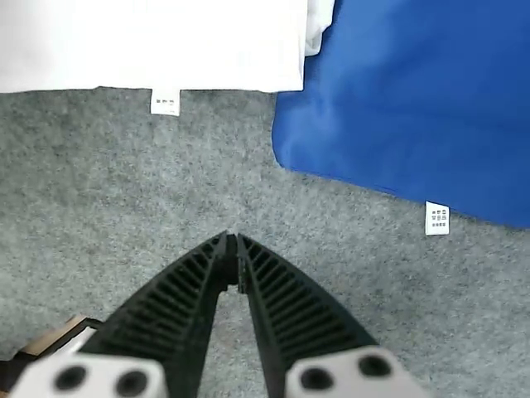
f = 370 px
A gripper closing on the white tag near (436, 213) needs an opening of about 1.2 cm.
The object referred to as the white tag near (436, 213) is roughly 1.8 cm long.
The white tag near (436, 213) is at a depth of 20.9 cm.
